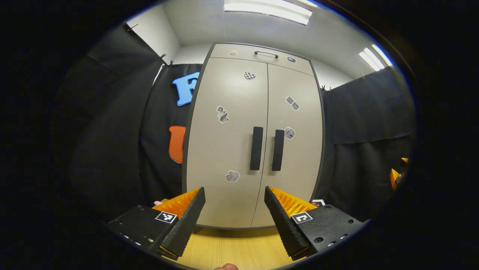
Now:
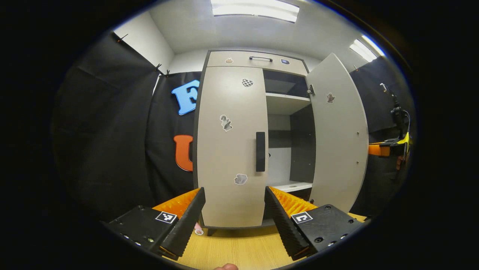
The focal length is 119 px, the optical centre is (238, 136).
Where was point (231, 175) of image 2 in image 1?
[222, 171]
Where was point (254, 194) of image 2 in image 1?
[246, 193]
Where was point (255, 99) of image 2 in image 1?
[256, 92]
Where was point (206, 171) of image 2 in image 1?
[195, 165]
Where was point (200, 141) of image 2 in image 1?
[192, 133]
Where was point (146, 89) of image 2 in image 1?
[148, 78]
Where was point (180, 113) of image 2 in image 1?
[178, 104]
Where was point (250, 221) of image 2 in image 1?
[240, 221]
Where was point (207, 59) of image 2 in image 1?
[211, 50]
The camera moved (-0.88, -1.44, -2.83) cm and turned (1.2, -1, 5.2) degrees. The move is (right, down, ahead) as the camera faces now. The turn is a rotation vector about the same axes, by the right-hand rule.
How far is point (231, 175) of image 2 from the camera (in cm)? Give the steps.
Same point in image 1: (222, 171)
Lens distortion: too large to triangulate
Estimated depth ≈ 39.8 cm
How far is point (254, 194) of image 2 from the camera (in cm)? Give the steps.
Same point in image 1: (246, 193)
Lens distortion: too large to triangulate
Estimated depth ≈ 39.5 cm
